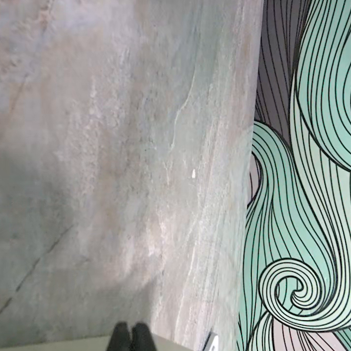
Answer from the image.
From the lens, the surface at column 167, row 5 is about 171 millimeters away.
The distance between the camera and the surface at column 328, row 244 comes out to 596 millimeters.
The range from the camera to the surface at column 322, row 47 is 559 millimeters.
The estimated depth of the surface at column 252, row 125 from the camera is 516 millimeters.
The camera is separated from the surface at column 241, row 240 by 544 millimeters.
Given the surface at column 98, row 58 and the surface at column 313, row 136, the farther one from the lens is the surface at column 313, row 136.
